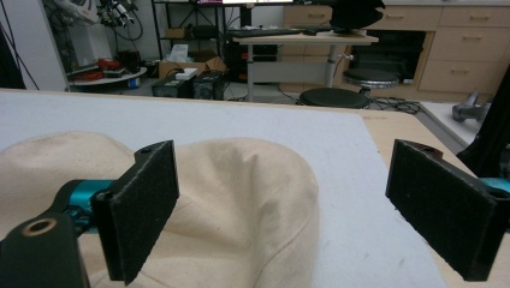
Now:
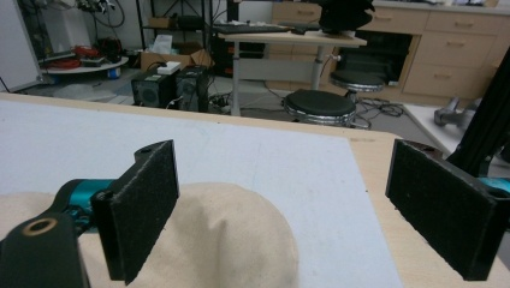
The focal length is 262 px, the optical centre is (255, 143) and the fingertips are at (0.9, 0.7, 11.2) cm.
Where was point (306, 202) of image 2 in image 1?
[323, 159]
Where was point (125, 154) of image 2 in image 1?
[148, 136]
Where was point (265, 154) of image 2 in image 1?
[284, 126]
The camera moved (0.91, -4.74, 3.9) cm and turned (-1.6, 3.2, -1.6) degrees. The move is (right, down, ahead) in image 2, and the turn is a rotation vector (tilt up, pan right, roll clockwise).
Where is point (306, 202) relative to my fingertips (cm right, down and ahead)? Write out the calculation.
Same point in image 1: (323, 159)
Lens distortion: small
With the camera's turn undone = (323, 159) rotated by (1.6, -3.2, 1.6) degrees = (307, 153)
Parallax in y = 153 - 202 = -49 px
Pixels from centre = 153 - 143 = 10 px
Depth = (focal length * move down - pixels from centre * move ahead) / parallax = (262 * (-4.74) - 10 * 3.9) / (-49) = (-1241.88 - 39) / (-49) = -1280.88 / (-49) = 26.1 cm
Right of the camera = (x - centre x) * depth / focal length = (306 - 255) * 26.1 / 262 = 5.1 cm
Down from the camera = (y - centre y) * depth / focal length = (202 - 143) * 26.1 / 262 = 5.9 cm
Offset = (right, down, depth) - fingertips = (5.1, 5.9, 26.1) - (0.9, 0.7, 11.2) = (4.2, 5.2, 14.9) cm
Is that point where the fingertips would close? no
